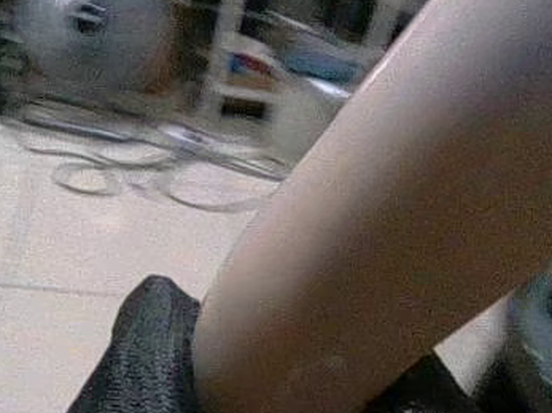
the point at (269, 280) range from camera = 6.5 centimetres.
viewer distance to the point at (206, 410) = 7.0 centimetres.
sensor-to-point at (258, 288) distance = 6.7 centimetres.
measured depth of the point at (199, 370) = 7.1 centimetres.
